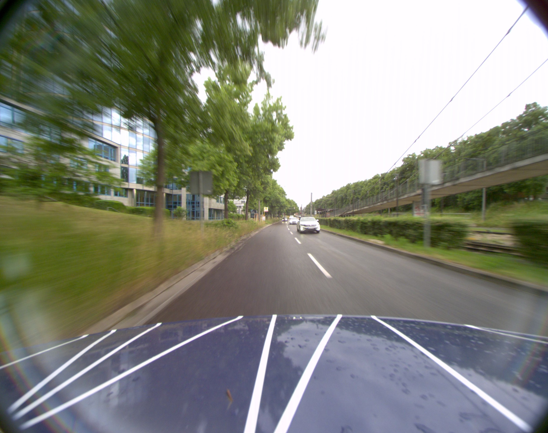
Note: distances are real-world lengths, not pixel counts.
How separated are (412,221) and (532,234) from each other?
4523 mm

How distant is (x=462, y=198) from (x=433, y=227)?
40942mm

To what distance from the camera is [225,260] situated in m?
7.27

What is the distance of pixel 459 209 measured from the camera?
128 ft

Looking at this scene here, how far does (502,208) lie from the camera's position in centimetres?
3117

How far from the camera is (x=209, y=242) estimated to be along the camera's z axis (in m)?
7.88

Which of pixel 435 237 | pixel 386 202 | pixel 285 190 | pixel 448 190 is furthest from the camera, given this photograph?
pixel 285 190

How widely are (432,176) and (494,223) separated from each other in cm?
3435

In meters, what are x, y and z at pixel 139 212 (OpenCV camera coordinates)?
(-18.54, -0.82, 26.21)

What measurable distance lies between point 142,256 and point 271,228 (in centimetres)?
2211

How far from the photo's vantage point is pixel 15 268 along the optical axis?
9.07ft

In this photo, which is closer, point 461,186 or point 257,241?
point 257,241

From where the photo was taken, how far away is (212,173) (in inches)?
338

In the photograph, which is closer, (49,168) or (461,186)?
(49,168)

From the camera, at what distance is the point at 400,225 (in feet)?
33.2

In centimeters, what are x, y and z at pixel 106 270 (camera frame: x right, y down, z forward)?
(-294, 90, 335)

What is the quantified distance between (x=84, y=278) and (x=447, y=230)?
10.5 m

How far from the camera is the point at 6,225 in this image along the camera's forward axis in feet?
14.1

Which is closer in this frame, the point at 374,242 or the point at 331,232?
the point at 374,242

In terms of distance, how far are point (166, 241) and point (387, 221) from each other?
452 inches

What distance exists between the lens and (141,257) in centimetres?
394

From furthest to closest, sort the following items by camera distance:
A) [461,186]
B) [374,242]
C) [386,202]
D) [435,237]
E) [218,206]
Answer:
1. [218,206]
2. [386,202]
3. [461,186]
4. [374,242]
5. [435,237]

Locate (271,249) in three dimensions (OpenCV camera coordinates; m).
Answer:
(-0.18, 1.49, 9.42)
